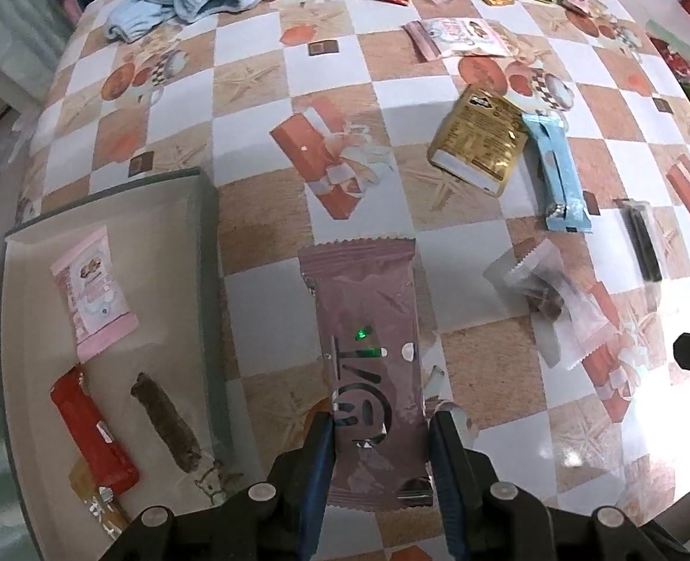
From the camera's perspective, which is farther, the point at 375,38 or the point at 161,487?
the point at 375,38

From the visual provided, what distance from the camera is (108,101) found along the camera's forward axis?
0.799 ft

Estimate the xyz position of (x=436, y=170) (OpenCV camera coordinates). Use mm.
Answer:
(53, -68, 210)

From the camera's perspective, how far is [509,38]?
0.235m

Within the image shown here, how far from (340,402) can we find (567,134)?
0.242 metres

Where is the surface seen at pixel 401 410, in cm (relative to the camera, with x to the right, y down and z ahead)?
(1.6, 3.8, 10.2)

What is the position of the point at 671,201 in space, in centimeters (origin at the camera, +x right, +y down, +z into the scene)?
(25.6, -7.7, 20.1)

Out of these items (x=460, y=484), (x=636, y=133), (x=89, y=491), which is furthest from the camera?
(x=636, y=133)

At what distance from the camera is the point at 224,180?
8.51 inches

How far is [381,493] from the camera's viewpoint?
96 mm

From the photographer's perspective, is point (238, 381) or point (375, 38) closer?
point (238, 381)

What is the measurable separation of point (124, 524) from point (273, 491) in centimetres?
18.4

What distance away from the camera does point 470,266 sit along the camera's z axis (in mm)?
197

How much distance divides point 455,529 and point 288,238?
0.171 m

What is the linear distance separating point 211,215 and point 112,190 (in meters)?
0.070

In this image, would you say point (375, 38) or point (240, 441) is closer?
point (240, 441)

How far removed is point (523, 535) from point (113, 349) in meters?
0.231

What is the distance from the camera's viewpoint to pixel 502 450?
0.175m

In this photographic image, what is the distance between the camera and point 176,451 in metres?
0.150

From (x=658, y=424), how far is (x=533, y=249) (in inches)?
6.24

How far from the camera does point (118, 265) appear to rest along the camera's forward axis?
20.5 centimetres

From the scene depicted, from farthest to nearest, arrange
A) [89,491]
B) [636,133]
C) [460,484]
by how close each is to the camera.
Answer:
[636,133]
[89,491]
[460,484]

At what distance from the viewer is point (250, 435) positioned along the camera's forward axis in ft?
0.605
